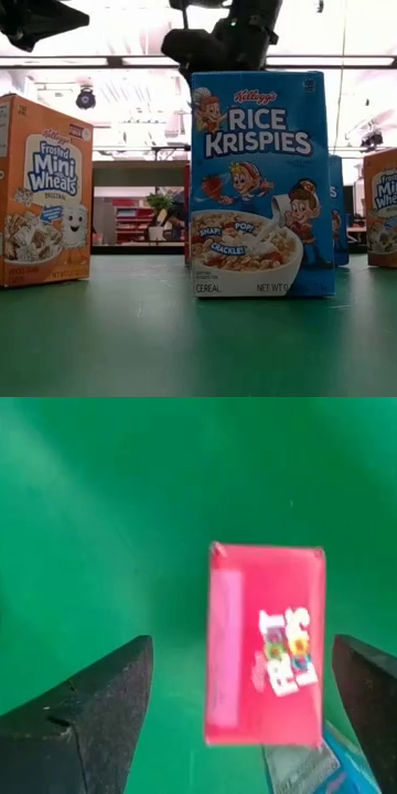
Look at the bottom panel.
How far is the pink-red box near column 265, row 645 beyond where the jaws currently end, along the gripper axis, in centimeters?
1.5 centimeters
